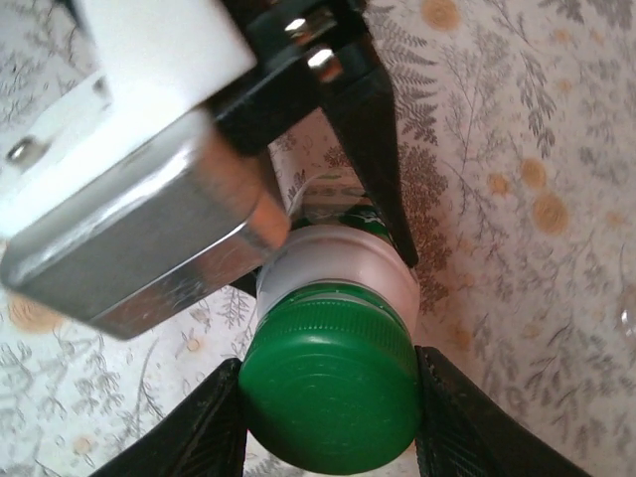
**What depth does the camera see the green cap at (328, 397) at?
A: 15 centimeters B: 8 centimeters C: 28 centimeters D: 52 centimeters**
B: 8 centimeters

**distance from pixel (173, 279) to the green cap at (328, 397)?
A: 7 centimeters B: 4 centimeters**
B: 4 centimeters

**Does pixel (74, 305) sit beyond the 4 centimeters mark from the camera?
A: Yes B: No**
A: Yes

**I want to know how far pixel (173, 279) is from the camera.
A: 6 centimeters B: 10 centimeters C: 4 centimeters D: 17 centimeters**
A: 6 centimeters

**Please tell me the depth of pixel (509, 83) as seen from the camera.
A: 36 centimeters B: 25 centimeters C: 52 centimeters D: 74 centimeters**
A: 36 centimeters

